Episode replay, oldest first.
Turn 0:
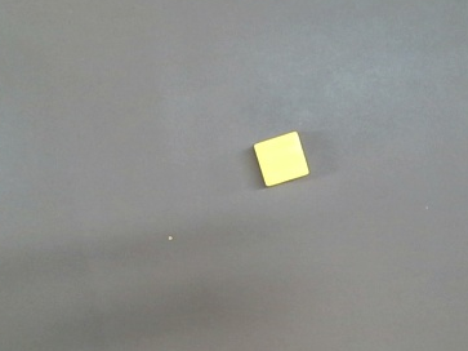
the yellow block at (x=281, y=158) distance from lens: 0.56 meters
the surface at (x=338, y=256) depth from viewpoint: 0.59 meters
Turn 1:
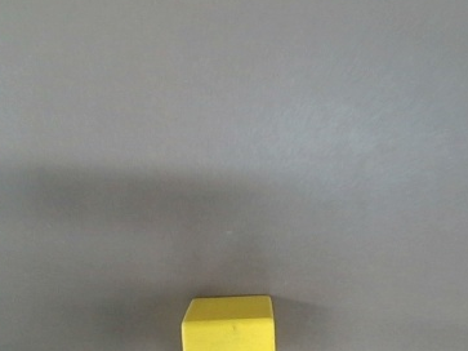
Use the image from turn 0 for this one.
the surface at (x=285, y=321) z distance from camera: 0.60 meters
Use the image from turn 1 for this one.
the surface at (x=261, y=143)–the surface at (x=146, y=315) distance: 0.13 meters
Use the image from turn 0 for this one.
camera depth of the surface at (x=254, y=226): 0.60 meters
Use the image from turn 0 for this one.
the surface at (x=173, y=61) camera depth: 0.59 meters
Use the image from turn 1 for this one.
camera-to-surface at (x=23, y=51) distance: 0.31 meters
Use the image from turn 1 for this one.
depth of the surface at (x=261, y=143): 0.30 meters
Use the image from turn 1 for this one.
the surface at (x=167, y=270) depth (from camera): 0.30 meters
